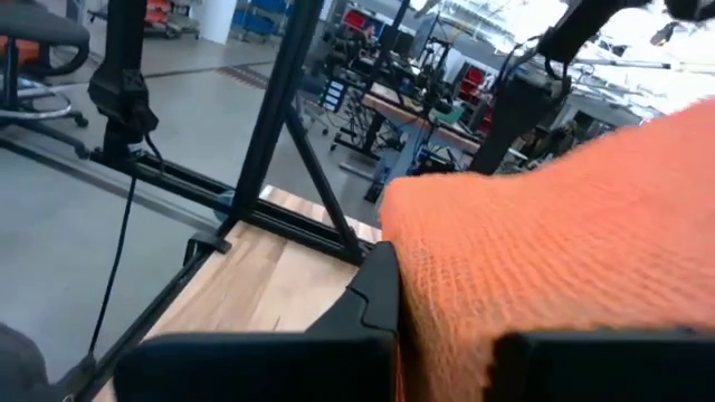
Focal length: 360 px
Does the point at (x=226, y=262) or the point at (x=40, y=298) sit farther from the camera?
the point at (x=40, y=298)
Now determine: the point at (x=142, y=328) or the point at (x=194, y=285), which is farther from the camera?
the point at (x=194, y=285)
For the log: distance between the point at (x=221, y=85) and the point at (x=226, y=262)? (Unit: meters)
roughly 3.807 metres
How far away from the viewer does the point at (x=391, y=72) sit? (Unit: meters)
roughly 2.979 metres
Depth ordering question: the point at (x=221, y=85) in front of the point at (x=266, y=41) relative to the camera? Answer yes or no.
yes
